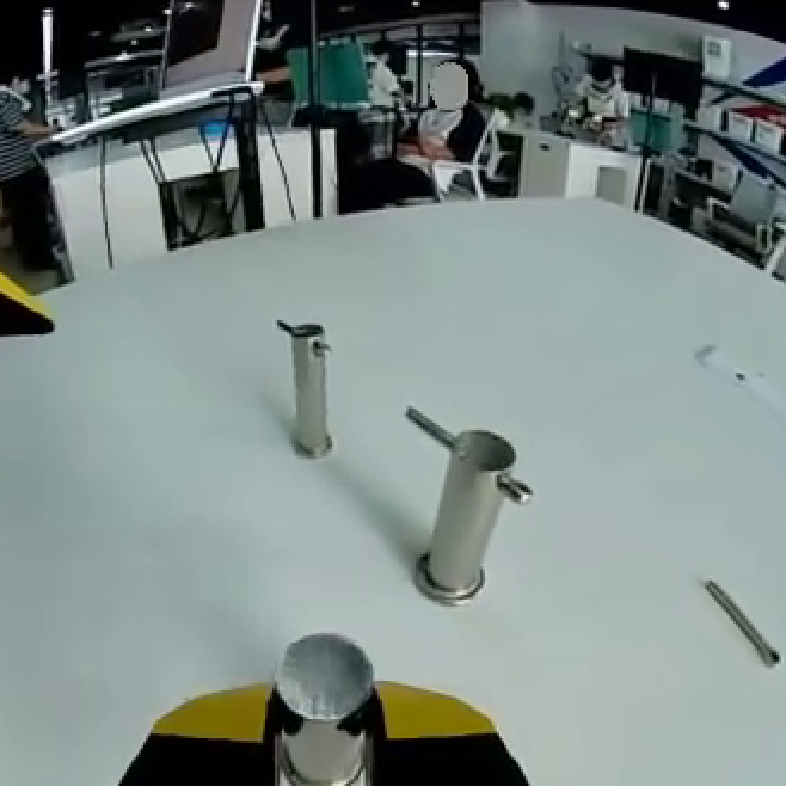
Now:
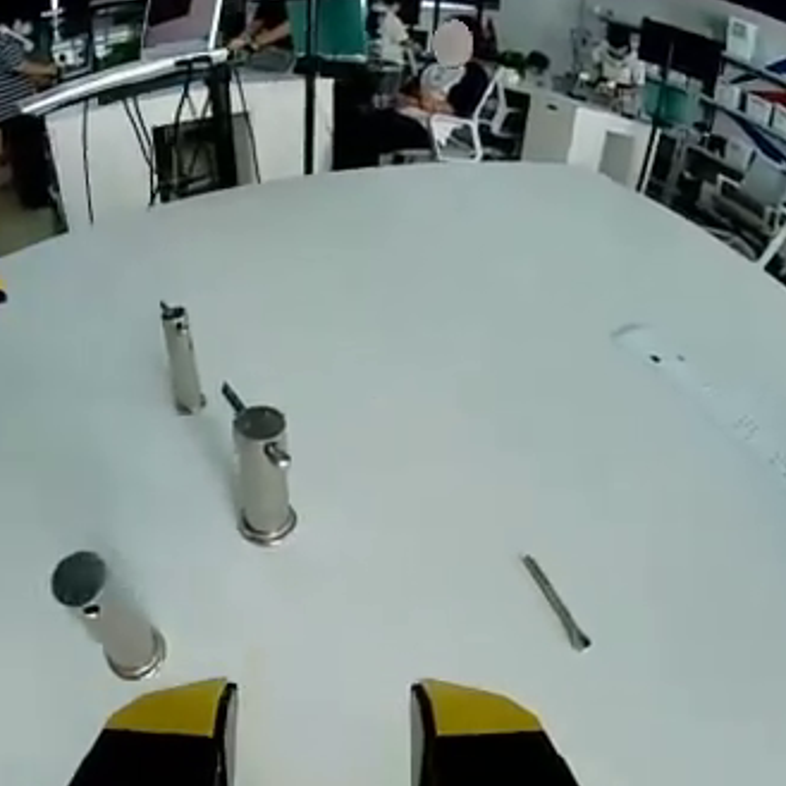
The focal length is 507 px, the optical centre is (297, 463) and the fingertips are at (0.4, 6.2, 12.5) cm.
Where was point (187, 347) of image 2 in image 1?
[320, 375]
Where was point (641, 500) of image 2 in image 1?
[775, 513]
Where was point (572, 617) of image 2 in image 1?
[760, 636]
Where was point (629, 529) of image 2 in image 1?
[775, 542]
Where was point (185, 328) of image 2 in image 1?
[321, 349]
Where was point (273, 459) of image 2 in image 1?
[510, 493]
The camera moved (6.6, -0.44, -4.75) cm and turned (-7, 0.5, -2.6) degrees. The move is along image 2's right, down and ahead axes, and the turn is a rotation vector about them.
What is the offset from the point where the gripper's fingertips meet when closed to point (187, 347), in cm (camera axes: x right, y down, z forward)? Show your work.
Match in image 1: (320, 375)
Lens distortion: small
Corrected for the turn = (320, 375) rotated by (7, -0.5, 2.6) degrees = (322, 311)
Disparity in x = 322 - 187 = 135 px
Pixels from centre = 322 - 297 = 25 px
Depth = (focal length · move right - pixels from centre · move ahead) / disparity = (507 · 6.6 - 25 · (-4.75)) / 135 = (3346.2 - (-118.75)) / 135 = 3464.95 / 135 = 25.7 cm
Right of the camera ≈ -5.8 cm
Down from the camera ≈ -6.1 cm
Offset = (right, down, depth) - fingertips = (-5.8, -6.1, 25.7) - (0.4, 6.2, 12.5) = (-6.2, -12.3, 13.2) cm
Between the fingers? no
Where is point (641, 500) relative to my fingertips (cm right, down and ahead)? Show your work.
Match in image 1: (775, 513)
Lens distortion: too large to triangulate
Depth by eye ≈ 23.5 cm
Right of the camera ≈ 19.2 cm
Down from the camera ≈ 2.1 cm
Offset = (right, down, depth) - fingertips = (19.2, 2.1, 23.5) - (0.4, 6.2, 12.5) = (18.8, -4.1, 11.0) cm
Between the fingers? no
